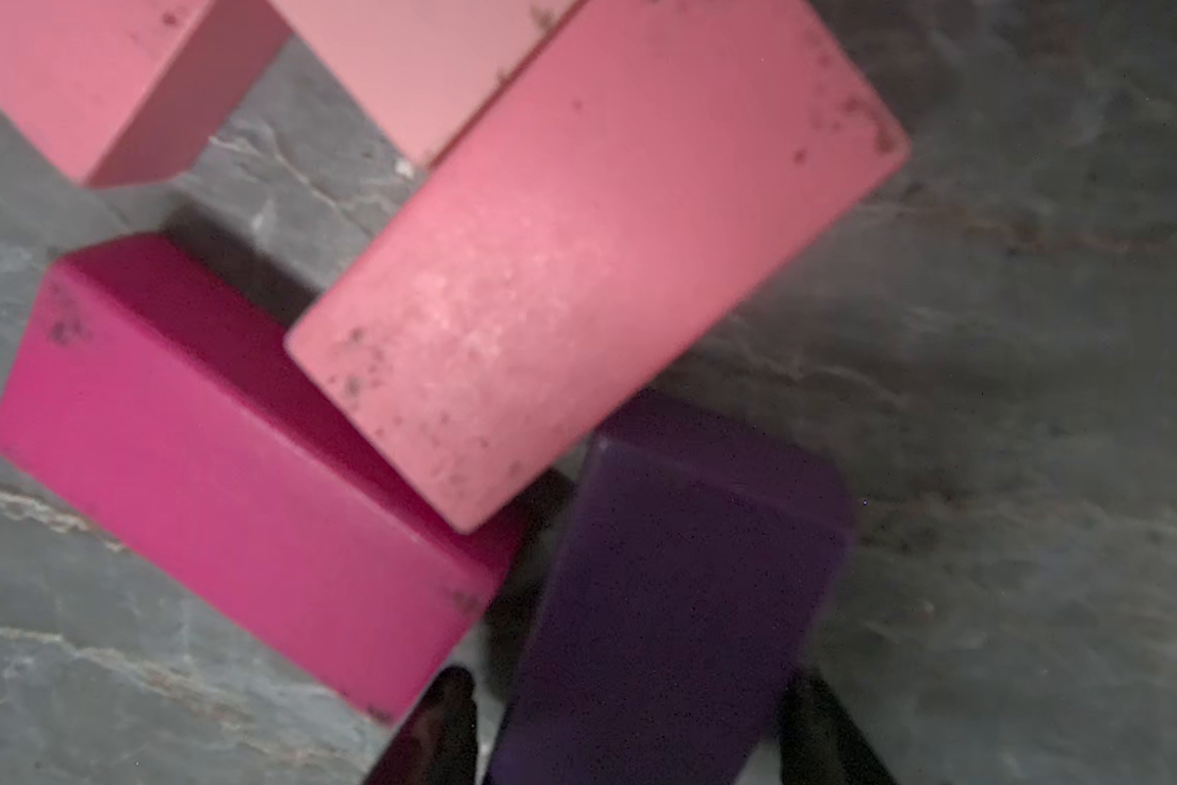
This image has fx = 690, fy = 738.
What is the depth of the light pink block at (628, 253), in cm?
6.5
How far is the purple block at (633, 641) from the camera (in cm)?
7.8
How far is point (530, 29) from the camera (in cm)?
6.3
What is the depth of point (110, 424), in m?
0.08
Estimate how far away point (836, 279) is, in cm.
8.0
